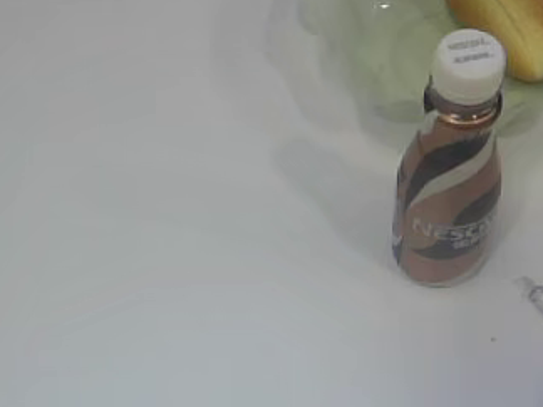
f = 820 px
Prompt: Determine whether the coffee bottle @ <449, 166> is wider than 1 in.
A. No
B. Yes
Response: B

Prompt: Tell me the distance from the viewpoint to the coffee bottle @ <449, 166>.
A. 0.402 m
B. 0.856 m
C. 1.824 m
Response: A

